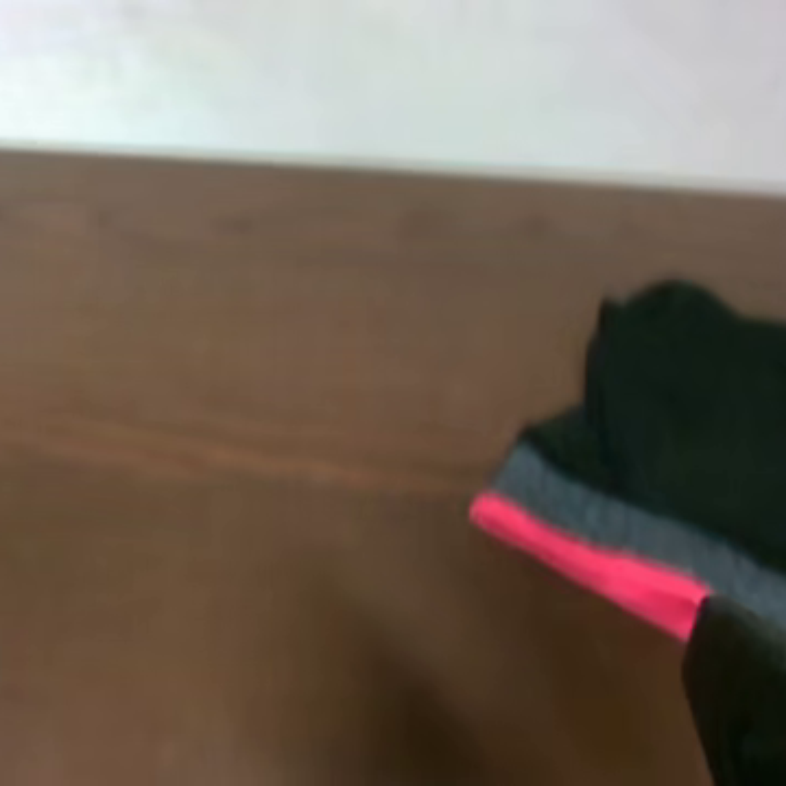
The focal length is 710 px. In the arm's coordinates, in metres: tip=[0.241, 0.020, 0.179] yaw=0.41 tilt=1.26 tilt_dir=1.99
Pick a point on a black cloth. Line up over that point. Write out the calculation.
Black cloth: pixel (743, 426)
Where the gripper would land: below the picture
Error right in the picture ≈ 0.200 m
Error up in the picture ≈ 0.205 m
Picture right, in the arm's axes = (cos(yaw), sin(yaw)) = (cos(0.41), sin(0.41)) = (0.917, 0.399)
Picture up, in the arm's axes = (-sin(yaw), cos(yaw)) = (-0.399, 0.917)
Move = error right × picture right + error up × picture up = 0.200 × (0.917, 0.399) + 0.205 × (-0.399, 0.917) = (0.102, 0.268) m
Target = tip + move = (0.241, 0.020) + (0.102, 0.268) = (0.343, 0.288) m
Distance to move = √(0.102² + 0.268²) = 0.287 m
Lined up already (within 0.02 m)? 0.287 ≥ 0.02, so no
